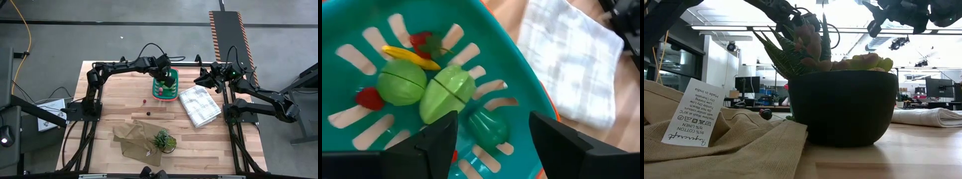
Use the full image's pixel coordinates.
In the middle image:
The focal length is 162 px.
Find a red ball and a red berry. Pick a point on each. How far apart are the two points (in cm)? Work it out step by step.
Red ball: pixel (369, 98), depth ~ 17.2 cm
Red berry: pixel (424, 42), depth ~ 18.5 cm
Gap in the image plane ~ 8.4 cm
Depth gap = 18.5 - 17.2 = 1.3 cm
Total distance = sqrt(gap in the image plane**2 + depth gap**2) = sqrt(8.4**2 + 1.3**2) = 8.5 cm
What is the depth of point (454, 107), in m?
0.189
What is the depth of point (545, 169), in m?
0.086
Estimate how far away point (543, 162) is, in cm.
8.9
